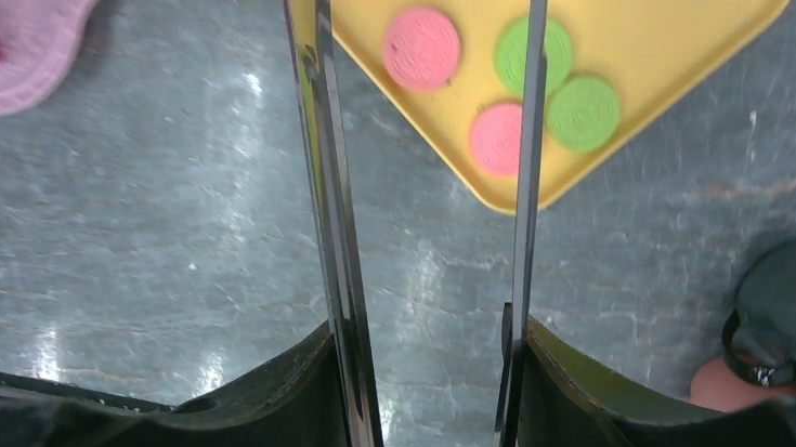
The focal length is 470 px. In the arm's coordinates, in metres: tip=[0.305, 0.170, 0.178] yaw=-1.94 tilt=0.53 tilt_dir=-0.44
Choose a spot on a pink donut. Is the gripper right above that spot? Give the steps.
Pink donut: at (421, 43)
Where the gripper would land: (423, 198)
Error right in the image ≈ 0.000 m
Error up in the image ≈ 0.091 m
Image right, in the arm's axes = (cos(yaw), sin(yaw)) = (cos(-1.94), sin(-1.94)) = (-0.361, -0.933)
Image up, in the arm's axes = (-sin(yaw), cos(yaw)) = (0.933, -0.361)
Move = error right × image right + error up × image up = 0.000 × (-0.361, -0.933) + 0.091 × (0.933, -0.361) = (0.085, -0.033) m
Goal = tip + move = (0.305, 0.170) + (0.085, -0.033) = (0.390, 0.137) m
Distance to move = √(0.085² + (-0.033)²) = 0.091 m
Lined up (within 0.02 m)? 0.091 ≥ 0.02, so no
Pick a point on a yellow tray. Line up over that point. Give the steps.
Yellow tray: at (651, 43)
Where the gripper would land: (423, 198)
Error right in the image ≈ 0.135 m
Error up in the image ≈ 0.091 m
Image right, in the arm's axes = (cos(yaw), sin(yaw)) = (cos(-1.94), sin(-1.94)) = (-0.361, -0.933)
Image up, in the arm's axes = (-sin(yaw), cos(yaw)) = (0.933, -0.361)
Move = error right × image right + error up × image up = 0.135 × (-0.361, -0.933) + 0.091 × (0.933, -0.361) = (0.036, -0.159) m
Goal = tip + move = (0.305, 0.170) + (0.036, -0.159) = (0.341, 0.011) m
Distance to move = √(0.036² + (-0.159)²) = 0.163 m
Already lined up (within 0.02 m)? 0.163 ≥ 0.02, so no
